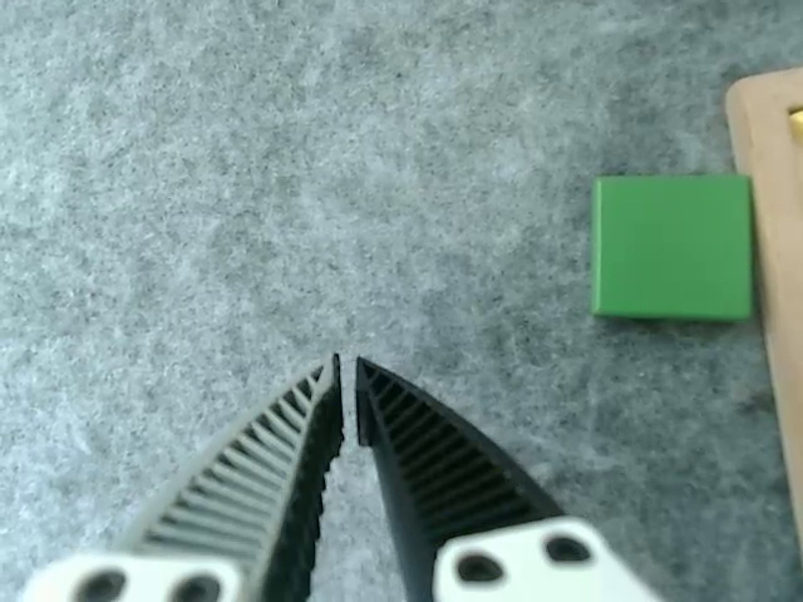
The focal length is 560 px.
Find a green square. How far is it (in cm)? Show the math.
Position in the image: (674, 246)
Edges: (673, 176), (673, 317)
Apparent size = 317 - 176 = 141 px
Real size ≈ 3.3 cm
Depth = focal length × real size / apparent size = 560 × 3.3 / 141 = 13.1 cm
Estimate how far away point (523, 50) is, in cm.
14.9
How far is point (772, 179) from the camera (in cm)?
13.0
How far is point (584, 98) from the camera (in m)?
0.144
